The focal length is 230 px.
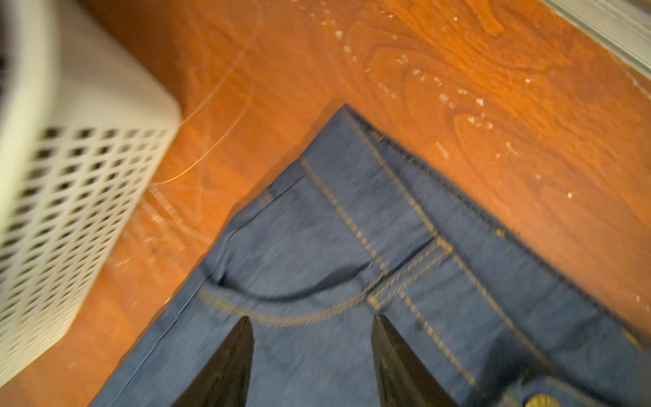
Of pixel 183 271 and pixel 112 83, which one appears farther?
pixel 183 271

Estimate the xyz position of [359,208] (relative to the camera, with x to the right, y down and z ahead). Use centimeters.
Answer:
(3.1, 0.6, 15.2)

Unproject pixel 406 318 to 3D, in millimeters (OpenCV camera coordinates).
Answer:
(60, 73, 147)

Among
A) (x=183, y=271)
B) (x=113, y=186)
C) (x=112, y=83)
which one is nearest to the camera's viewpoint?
(x=112, y=83)

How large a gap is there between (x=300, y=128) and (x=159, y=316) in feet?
0.66

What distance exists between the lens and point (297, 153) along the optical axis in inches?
6.48

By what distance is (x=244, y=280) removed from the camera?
180 mm

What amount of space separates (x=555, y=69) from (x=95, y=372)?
45.0cm

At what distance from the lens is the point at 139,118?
0.14 m

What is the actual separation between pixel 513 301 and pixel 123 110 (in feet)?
0.80

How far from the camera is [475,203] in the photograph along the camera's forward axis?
0.444ft

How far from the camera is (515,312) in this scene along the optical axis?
13.2cm

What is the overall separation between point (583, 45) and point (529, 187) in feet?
0.23

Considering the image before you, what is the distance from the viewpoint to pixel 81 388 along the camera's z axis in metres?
0.25

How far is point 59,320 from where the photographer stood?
210 mm

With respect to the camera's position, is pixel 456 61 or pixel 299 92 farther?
pixel 299 92

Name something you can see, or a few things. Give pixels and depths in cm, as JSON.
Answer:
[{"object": "waistband", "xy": [370, 169], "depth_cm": 14.6}, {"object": "white perforated basket", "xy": [70, 176], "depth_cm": 12.0}]

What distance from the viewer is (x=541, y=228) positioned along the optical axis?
128 mm
